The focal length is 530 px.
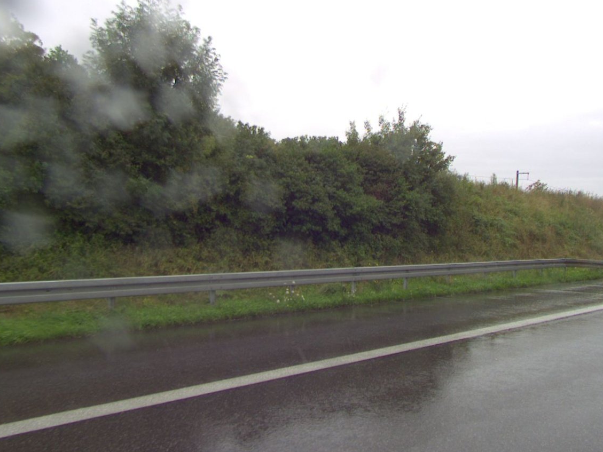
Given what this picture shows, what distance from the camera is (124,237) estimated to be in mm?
13209

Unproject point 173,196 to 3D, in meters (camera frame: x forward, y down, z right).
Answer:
(14.56, -0.79, -3.54)

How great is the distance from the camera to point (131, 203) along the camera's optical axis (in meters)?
13.5

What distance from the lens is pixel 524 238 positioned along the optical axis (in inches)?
1072

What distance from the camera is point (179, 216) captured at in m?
14.5

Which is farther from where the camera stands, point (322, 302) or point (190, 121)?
point (190, 121)

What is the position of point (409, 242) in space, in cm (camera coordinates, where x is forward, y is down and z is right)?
(1947, 58, 395)

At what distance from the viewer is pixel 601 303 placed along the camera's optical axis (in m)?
12.1

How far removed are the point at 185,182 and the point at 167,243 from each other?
1.61 metres

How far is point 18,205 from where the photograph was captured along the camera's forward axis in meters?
11.4

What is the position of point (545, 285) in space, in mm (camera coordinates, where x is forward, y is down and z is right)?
(18190, 1931, 8261)

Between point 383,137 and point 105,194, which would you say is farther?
point 383,137

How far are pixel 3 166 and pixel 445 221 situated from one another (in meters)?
15.7

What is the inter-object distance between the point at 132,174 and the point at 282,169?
422 cm

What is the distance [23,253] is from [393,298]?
8.46m

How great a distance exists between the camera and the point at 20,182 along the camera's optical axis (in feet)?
36.4

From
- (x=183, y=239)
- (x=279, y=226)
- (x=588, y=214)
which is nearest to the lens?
(x=183, y=239)

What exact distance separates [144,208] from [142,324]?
579 cm

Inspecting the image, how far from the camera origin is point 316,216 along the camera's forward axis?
17.2 meters

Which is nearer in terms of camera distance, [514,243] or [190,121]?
[190,121]

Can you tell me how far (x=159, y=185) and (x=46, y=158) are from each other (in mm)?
2645

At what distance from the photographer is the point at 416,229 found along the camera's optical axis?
19.6 metres

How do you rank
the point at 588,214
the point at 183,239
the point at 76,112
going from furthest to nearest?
the point at 588,214
the point at 183,239
the point at 76,112
